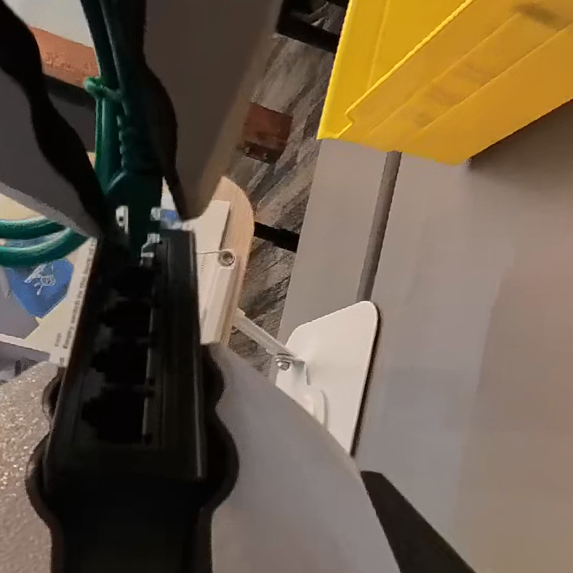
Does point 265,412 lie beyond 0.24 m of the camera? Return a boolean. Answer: false
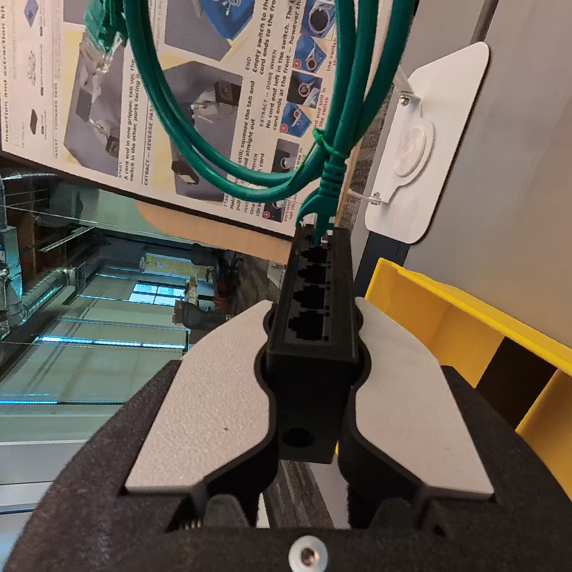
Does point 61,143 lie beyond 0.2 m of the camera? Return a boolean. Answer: true
